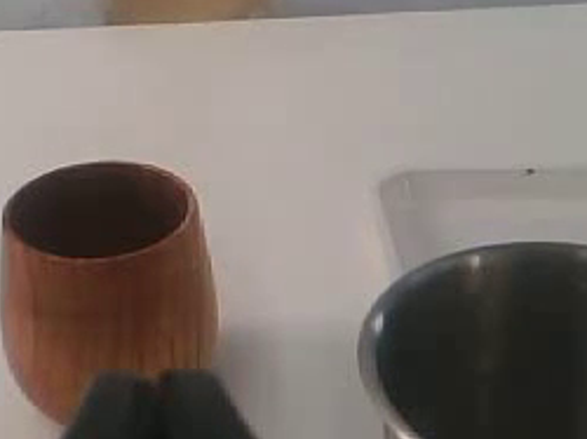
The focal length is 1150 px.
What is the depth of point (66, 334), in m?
0.364
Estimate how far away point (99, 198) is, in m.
0.411
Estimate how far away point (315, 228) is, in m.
0.510
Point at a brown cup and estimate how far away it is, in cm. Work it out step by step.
Location: (106, 285)
Opposite edges: (1, 307), (210, 264)
Size in the image = √((210 - 1)² + (307 - 264)²) = 213 px
Physical size ≈ 7.0 cm
Depth = focal length · physical size / size in the image = 1150 · 7.0 / 213 = 37.8 cm
